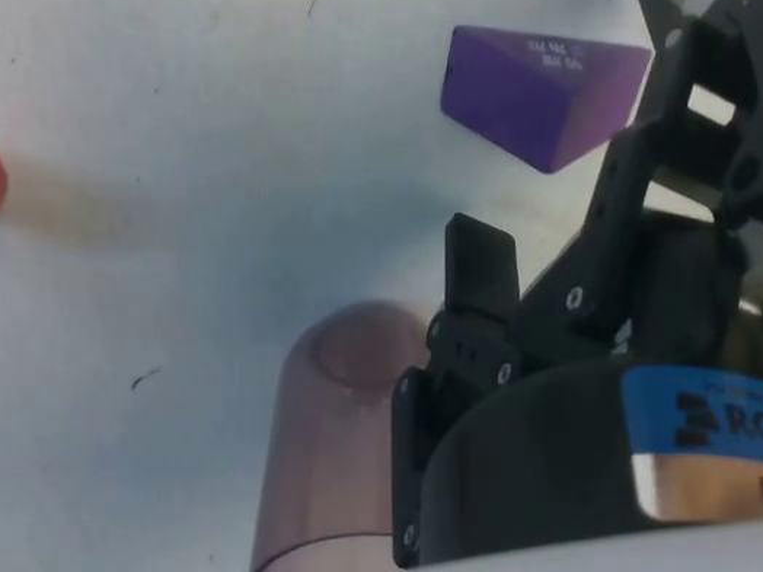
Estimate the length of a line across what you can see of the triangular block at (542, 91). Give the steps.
Actual size ≈ 3.6 cm
Edge pixels: (532, 166), (550, 37)
Apparent size = √((550 - 532)² + (166 - 37)²) = 130 px
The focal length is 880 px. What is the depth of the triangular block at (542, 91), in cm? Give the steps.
Depth = focal length · actual size / apparent size = 880 · 3.6 / 130 = 24.4 cm
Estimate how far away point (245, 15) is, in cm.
24.5
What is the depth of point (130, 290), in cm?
30.8
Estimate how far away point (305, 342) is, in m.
0.32
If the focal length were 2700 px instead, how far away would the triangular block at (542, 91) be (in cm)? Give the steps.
Depth = focal length · actual size / apparent size = 2700 · 3.6 / 130 = 74.8 cm
